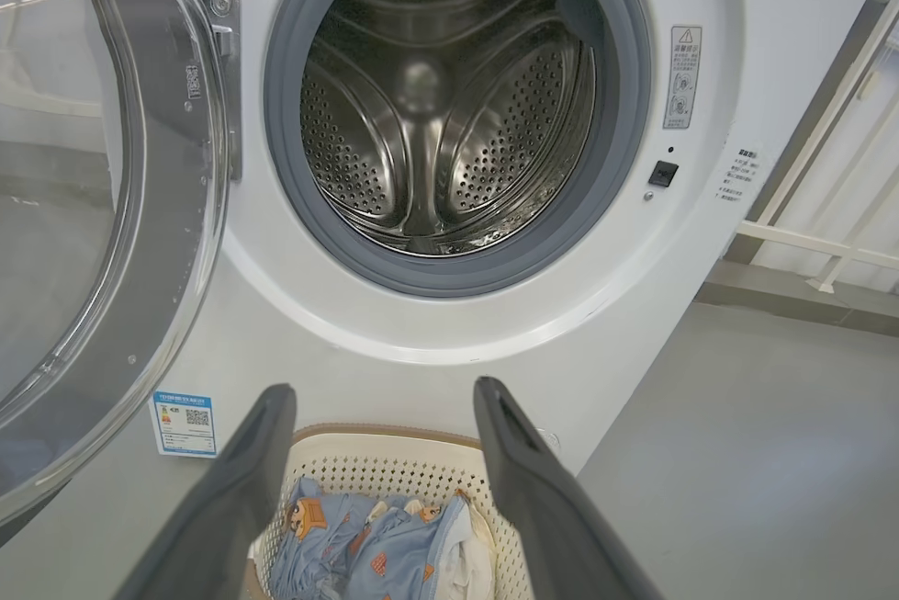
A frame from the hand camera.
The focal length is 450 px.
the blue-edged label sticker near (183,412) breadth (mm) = 68
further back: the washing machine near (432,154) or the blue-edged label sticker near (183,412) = washing machine
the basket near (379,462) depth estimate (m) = 0.531
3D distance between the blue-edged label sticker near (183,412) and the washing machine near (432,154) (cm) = 47.2
